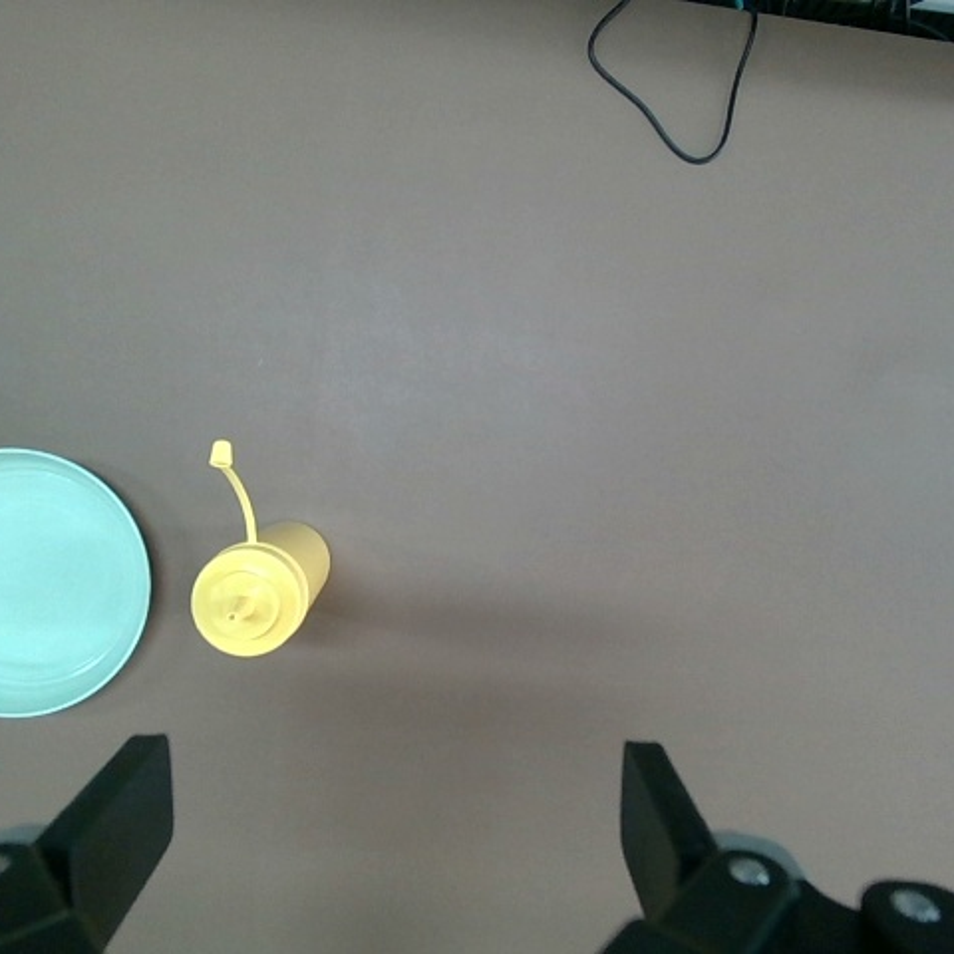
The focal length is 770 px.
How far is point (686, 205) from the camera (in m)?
0.60
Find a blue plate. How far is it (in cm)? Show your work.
Location: (8, 555)
Edge pixels: (11, 450), (11, 716)
Size in pixels = 716 - 450 = 266 px
Real size ≈ 19.7 cm
Distance = focal length × real size / size in pixels = 770 × 19.7 / 266 = 57.0 cm
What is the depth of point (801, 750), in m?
0.62
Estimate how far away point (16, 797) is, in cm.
58.9
